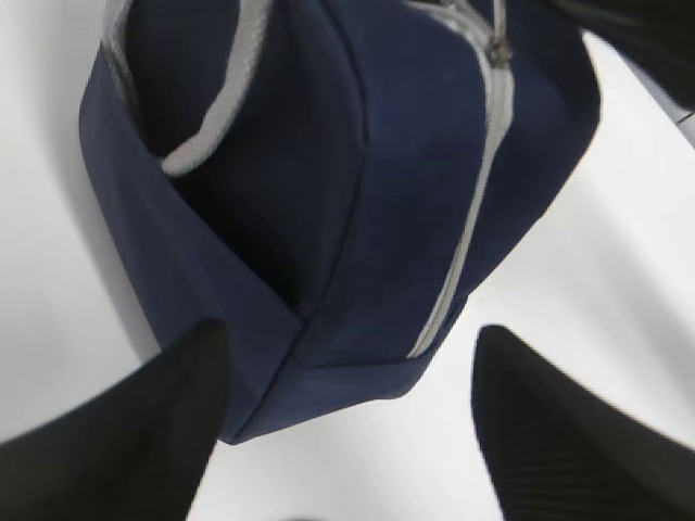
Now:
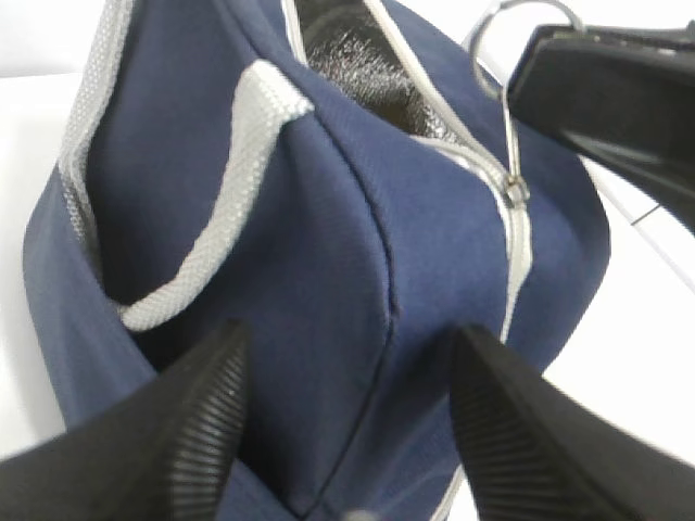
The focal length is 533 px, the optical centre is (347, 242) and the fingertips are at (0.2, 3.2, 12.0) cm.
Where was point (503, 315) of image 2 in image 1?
[480, 163]
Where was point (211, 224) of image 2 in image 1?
[226, 78]
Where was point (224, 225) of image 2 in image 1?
[236, 79]
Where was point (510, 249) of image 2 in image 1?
[490, 104]
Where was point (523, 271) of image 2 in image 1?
[503, 126]
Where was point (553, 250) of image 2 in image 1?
[537, 110]
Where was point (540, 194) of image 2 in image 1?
[531, 61]
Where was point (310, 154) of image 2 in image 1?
[302, 10]
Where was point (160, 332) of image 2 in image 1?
[192, 176]
